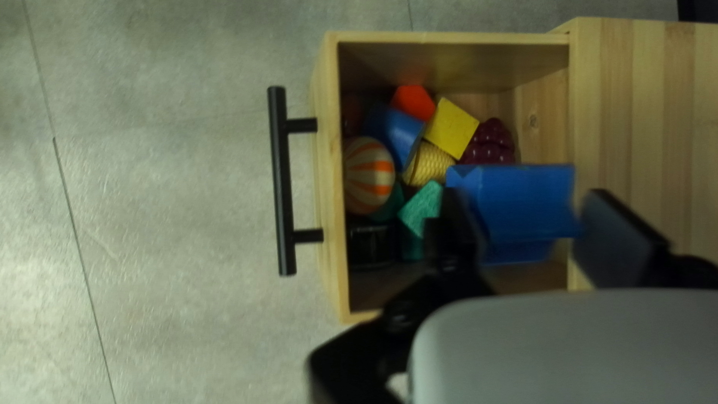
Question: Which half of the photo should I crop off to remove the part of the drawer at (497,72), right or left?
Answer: right

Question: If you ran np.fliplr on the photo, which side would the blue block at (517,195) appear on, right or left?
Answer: left

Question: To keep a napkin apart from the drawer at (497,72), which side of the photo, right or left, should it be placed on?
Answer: left

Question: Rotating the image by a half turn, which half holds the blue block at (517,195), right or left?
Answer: left

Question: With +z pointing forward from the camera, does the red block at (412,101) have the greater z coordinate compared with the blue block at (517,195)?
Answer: yes

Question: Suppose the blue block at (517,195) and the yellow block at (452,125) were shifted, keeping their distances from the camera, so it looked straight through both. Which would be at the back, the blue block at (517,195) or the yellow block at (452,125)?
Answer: the yellow block

